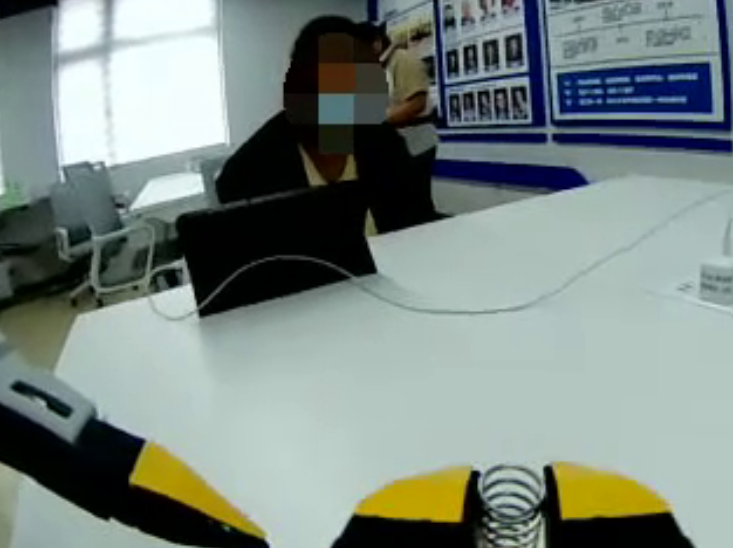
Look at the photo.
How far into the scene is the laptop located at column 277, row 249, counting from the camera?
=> Roughly 0.57 m from the viewpoint.
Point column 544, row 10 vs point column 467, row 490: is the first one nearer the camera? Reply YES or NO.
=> NO
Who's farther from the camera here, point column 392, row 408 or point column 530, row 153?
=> Point column 530, row 153 is farther.
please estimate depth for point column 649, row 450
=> Estimated at 0.23 m.
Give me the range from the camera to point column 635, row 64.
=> About 2.06 m from the camera.
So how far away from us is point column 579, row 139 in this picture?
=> About 2.59 m from the camera.
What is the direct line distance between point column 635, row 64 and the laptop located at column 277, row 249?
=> Close to 2.31 m.
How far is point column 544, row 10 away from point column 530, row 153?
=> Around 0.95 m.
